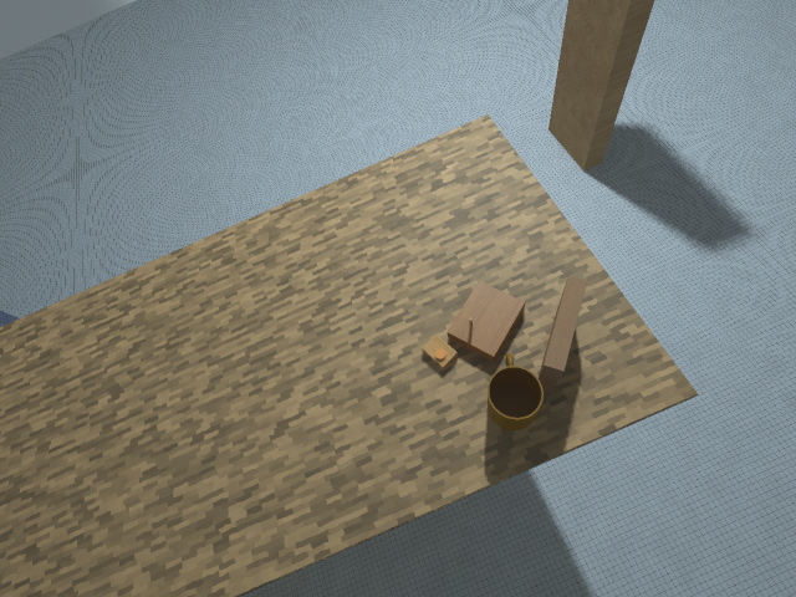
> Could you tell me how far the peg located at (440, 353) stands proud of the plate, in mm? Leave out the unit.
6
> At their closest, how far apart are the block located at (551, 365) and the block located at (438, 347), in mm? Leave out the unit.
161
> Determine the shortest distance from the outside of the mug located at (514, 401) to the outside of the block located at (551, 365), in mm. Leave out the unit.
14
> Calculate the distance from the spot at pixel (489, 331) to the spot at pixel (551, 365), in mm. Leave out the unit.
178
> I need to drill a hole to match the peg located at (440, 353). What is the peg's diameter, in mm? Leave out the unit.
21
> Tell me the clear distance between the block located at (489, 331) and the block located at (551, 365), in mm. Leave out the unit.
63
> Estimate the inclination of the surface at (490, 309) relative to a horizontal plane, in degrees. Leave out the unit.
0
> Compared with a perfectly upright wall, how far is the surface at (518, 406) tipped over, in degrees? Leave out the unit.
90
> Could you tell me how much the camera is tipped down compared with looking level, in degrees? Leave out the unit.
62
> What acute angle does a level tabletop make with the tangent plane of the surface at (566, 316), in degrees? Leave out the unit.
1
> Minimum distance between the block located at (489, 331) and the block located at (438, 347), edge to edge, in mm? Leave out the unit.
14
